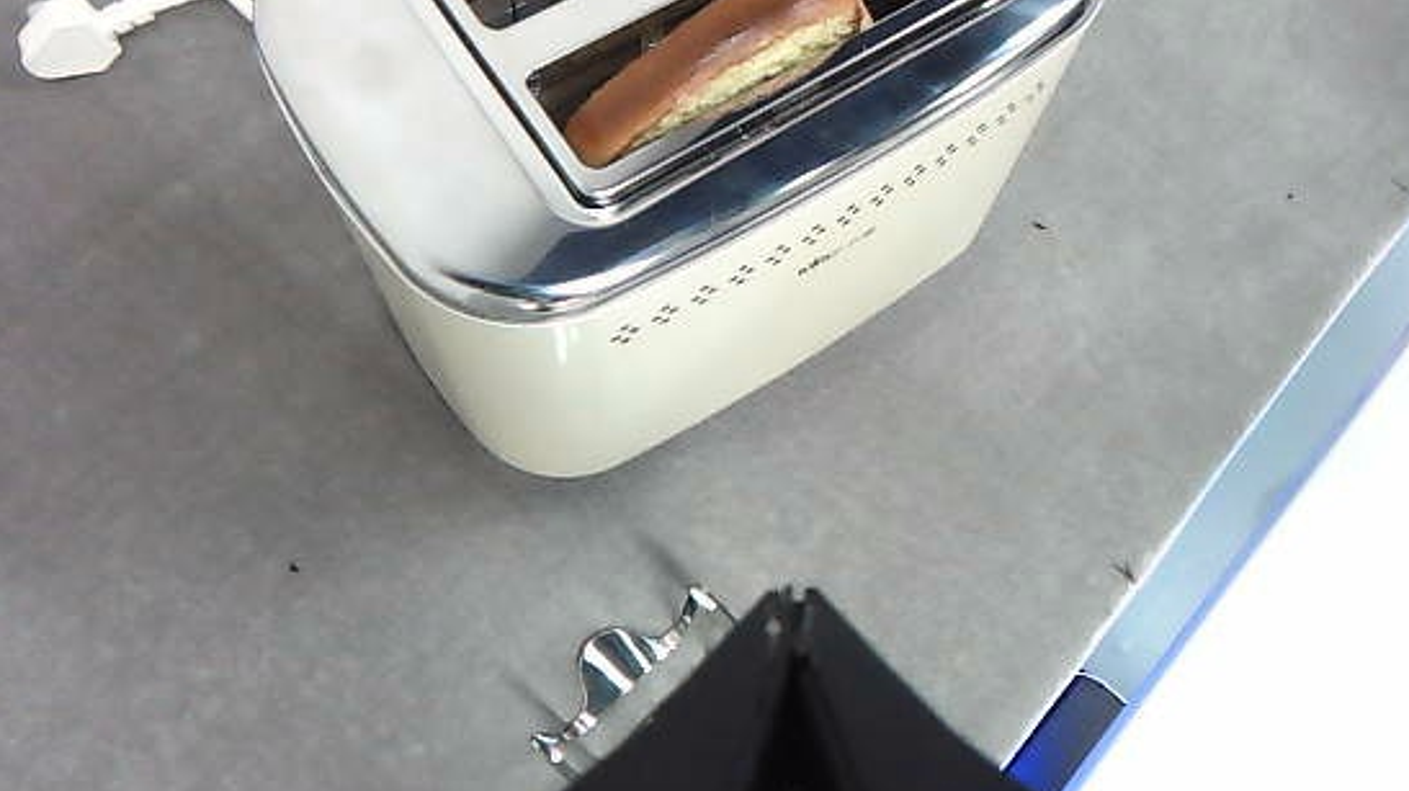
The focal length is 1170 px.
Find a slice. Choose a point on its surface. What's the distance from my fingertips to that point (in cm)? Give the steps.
Where the fingertips would meet: pixel (791, 626), depth ≈ 13.3 cm
Slice: pixel (722, 50), depth ≈ 31.2 cm
Ahead = object depth - fingertip depth = 31.2 - 13.3 = 17.9 cm
Right of the fingertips ≈ -1.9 cm
Down from the fingertips ≈ -11.8 cm
Straight-line distance = sqrt(ahead^2 + right^2 + down^2) = sqrt(17.9^2 + (-1.9)^2 + (-11.8)^2) = 21.5 cm
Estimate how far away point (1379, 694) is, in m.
0.484
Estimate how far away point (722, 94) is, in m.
0.319
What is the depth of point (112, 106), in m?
0.512
